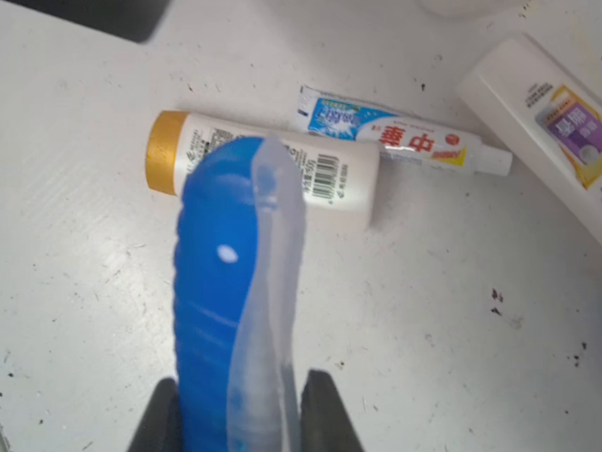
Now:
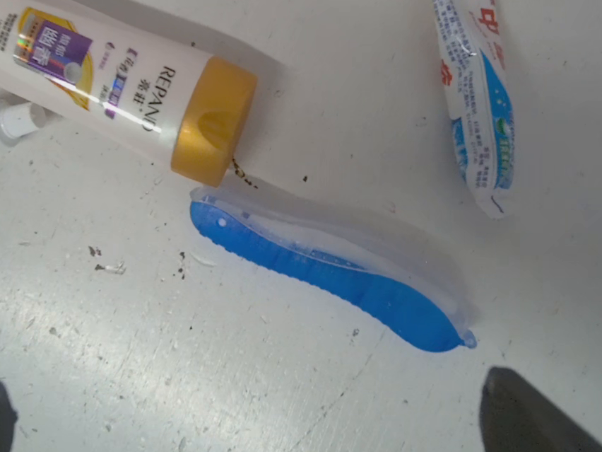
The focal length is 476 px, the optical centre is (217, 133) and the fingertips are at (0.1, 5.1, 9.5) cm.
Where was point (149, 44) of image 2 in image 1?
out of view
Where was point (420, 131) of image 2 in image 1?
out of view
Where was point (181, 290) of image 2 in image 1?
[570, 374]
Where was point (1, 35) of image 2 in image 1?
[532, 95]
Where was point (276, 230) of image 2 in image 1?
out of view
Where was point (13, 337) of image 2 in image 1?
[388, 322]
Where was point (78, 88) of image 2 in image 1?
[586, 168]
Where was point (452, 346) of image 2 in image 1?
out of view
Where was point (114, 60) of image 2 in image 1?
out of view
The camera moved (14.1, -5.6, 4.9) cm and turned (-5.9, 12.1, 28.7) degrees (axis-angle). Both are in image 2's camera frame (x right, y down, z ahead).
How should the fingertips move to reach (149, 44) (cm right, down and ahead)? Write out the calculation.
Match in image 1: out of view, so can't triangulate
Depth by eye ~ 17.5 cm
Right of the camera ~ -2.5 cm
Down from the camera ~ -3.1 cm
Offset = (right, down, depth) - fingertips = (-2.5, -3.1, 17.5) - (0.1, 5.1, 9.5) = (-2.6, -8.2, 8.0) cm
Would closing now pinch that exact spot? no
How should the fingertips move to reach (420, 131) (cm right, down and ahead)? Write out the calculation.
Match in image 1: out of view, so can't triangulate
Depth by eye ~ 17.8 cm
Right of the camera = (x - centre x) * depth / focal length = (420 - 217) * 17.8 / 476 = 7.6 cm
Down from the camera = (y - centre y) * depth / focal length = (131 - 133) * 17.8 / 476 = -0.1 cm
Offset = (right, down, depth) - fingertips = (7.6, -0.1, 17.8) - (0.1, 5.1, 9.5) = (7.5, -5.2, 8.3) cm
Would closing now pinch that exact spot? no
